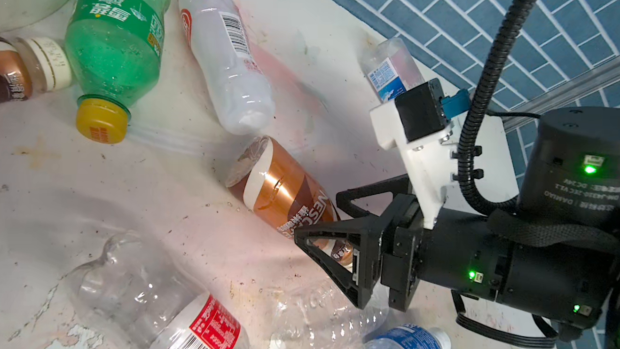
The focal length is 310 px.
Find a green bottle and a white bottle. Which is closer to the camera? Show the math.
Green bottle: at (115, 31), depth ≈ 21.7 cm
White bottle: at (240, 92), depth ≈ 27.3 cm
Comparison: 21.7 < 27.3
Closer to the camera: green bottle
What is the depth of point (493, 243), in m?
0.197
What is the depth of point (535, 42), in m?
0.605
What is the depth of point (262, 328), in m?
0.285
